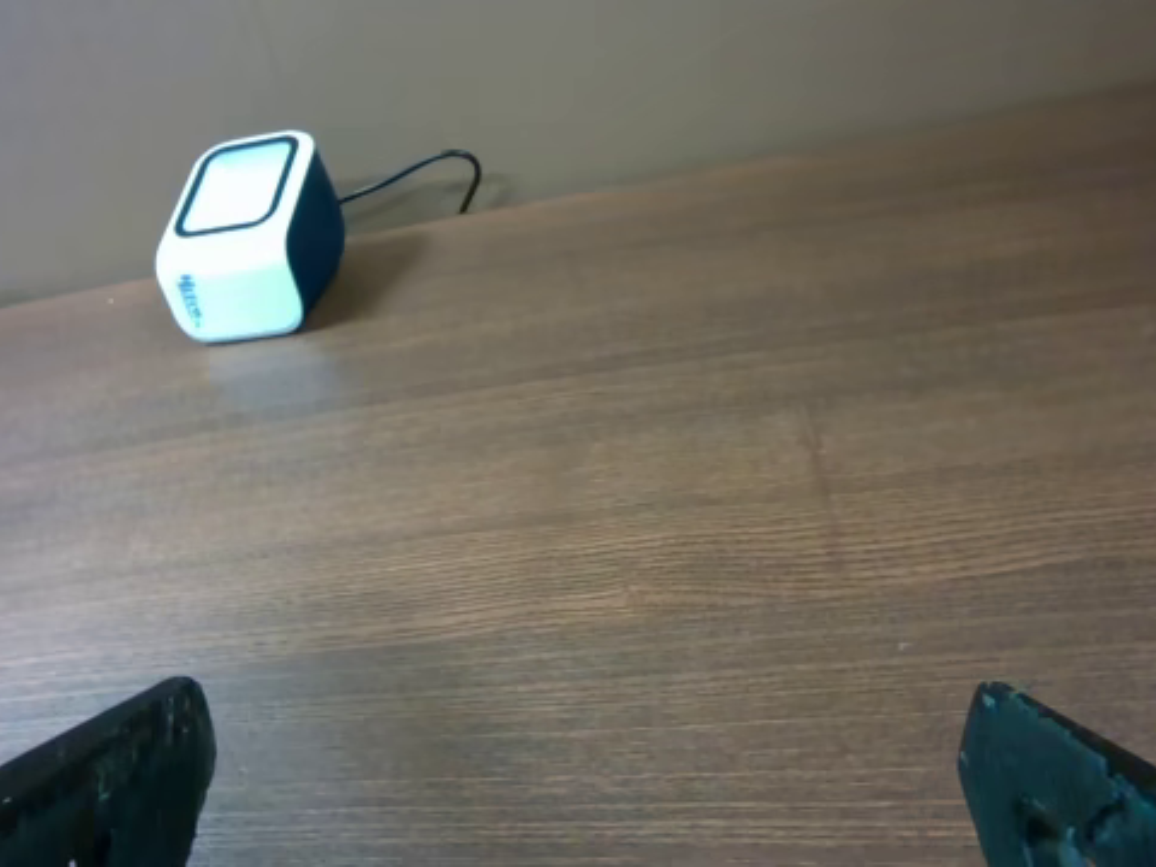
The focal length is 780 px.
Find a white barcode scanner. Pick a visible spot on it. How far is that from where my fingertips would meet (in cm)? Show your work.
Where the fingertips would meet: pixel (585, 718), depth: about 9.5 cm
White barcode scanner: pixel (249, 251), depth: about 45.5 cm
Ahead = object depth - fingertip depth = 45.5 - 9.5 = 36.0 cm
Right of the fingertips: about -19.8 cm
Down from the fingertips: about -14.0 cm
Distance = sqrt(ahead^2 + right^2 + down^2) = sqrt(36.0^2 + (-19.8)^2 + (-14.0)^2) = 43.4 cm
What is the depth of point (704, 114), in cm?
54.8
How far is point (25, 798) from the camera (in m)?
0.07
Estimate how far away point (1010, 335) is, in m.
0.34
